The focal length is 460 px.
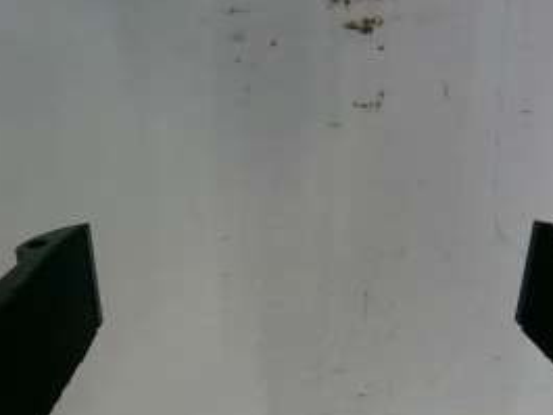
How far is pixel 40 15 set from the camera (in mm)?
187

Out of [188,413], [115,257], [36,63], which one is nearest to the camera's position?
[36,63]

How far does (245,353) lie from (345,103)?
0.436 ft

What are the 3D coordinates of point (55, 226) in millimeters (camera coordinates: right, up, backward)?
(-104, -9, -208)

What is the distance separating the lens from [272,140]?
207 millimetres

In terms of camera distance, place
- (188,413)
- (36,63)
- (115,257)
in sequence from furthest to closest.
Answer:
(188,413)
(115,257)
(36,63)

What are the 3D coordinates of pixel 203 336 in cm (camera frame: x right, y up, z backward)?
(-3.7, -6.5, -22.7)

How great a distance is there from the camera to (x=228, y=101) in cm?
20.1

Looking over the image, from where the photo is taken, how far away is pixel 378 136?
210mm

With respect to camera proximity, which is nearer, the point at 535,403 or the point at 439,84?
the point at 439,84

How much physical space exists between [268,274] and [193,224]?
0.144 feet

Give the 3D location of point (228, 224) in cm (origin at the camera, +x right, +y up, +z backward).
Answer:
(-2.3, -0.8, -21.4)

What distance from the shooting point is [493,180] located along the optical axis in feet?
0.72

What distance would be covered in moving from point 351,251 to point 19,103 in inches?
6.53

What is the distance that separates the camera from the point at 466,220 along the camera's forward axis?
0.22 m

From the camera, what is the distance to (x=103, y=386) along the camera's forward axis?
23.0cm

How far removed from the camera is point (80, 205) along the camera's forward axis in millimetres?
207

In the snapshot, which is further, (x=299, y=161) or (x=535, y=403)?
(x=535, y=403)

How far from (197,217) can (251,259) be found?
33mm

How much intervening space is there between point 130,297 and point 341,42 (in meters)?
0.15

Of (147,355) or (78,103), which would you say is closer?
(78,103)

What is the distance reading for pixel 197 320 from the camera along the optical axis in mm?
225

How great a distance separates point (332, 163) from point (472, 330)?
0.12 meters
